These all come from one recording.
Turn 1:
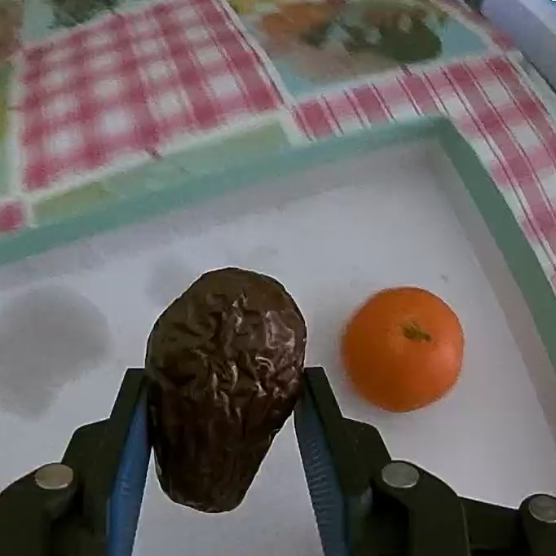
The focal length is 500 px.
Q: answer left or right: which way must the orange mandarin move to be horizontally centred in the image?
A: Left.
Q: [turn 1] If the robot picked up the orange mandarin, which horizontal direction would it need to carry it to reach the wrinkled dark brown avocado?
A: Left.
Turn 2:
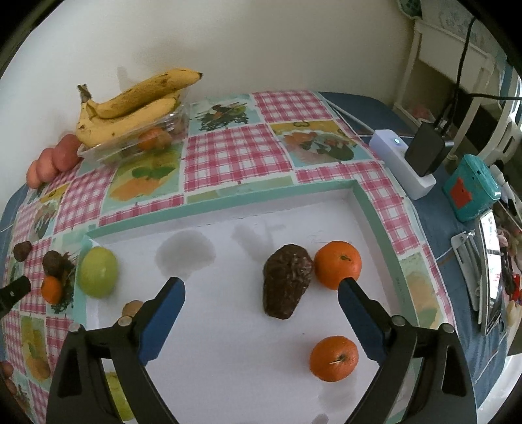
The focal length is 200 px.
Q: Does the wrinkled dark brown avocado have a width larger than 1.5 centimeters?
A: Yes.
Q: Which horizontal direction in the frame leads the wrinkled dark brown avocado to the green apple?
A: Left.
